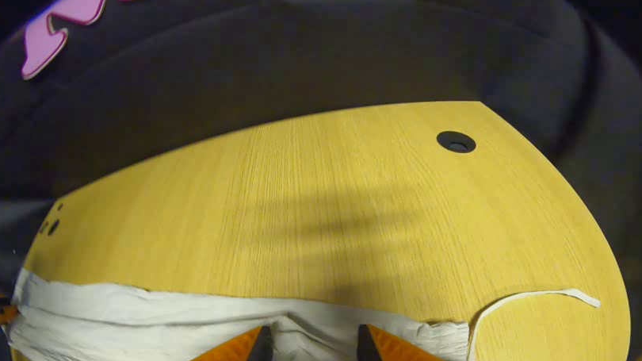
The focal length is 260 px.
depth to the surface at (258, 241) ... 23.7 cm
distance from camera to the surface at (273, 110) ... 41.0 cm
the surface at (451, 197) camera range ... 24.1 cm
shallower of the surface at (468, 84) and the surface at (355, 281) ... the surface at (355, 281)
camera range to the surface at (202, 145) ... 43.7 cm
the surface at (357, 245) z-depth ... 21.5 cm
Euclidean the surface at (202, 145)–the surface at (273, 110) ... 15.4 cm
